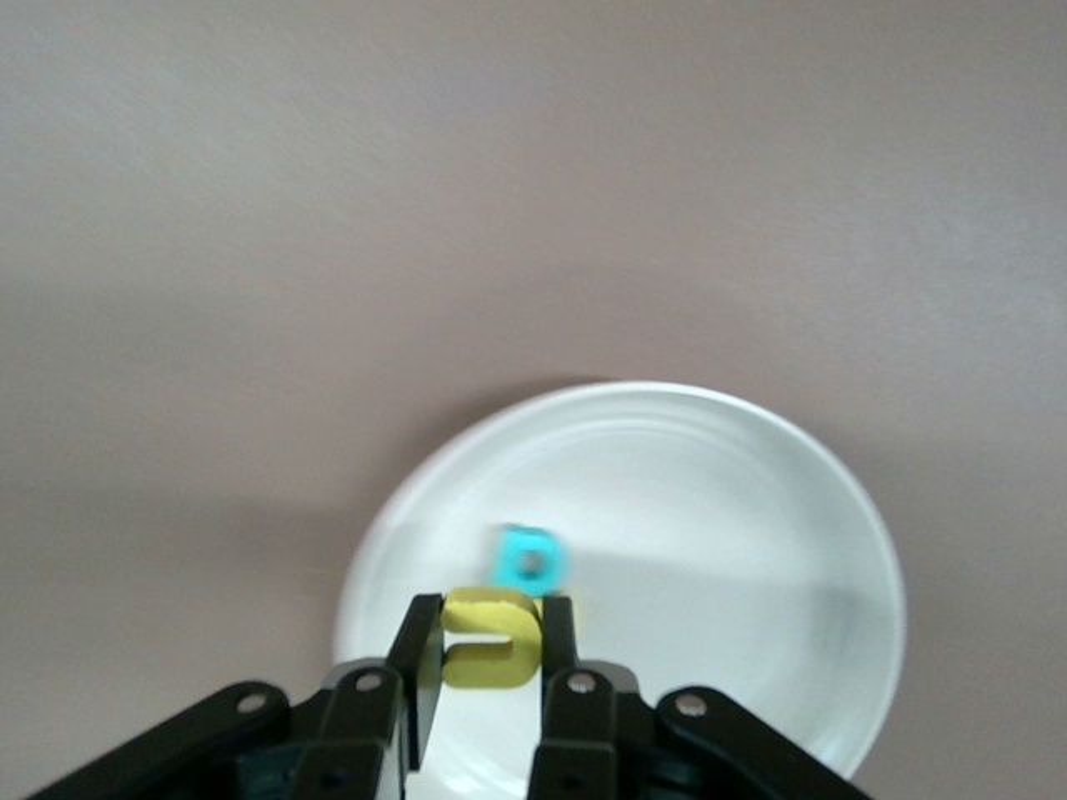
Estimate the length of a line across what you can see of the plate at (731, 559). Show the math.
Physical span: about 18.3 cm
Opposite edges: (394, 495), (904, 611)
Apparent span = sqrt((904 - 394)^2 + (611 - 495)^2) = 523 px
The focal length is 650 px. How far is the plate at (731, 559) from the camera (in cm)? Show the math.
Distance = focal length * physical span / apparent span = 650 * 18.3 / 523 = 22.7 cm
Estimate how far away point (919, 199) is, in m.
0.227
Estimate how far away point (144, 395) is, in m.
0.223
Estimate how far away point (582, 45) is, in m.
0.212
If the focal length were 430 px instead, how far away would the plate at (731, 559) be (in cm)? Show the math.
Distance = focal length * physical span / apparent span = 430 * 18.3 / 523 = 15.0 cm
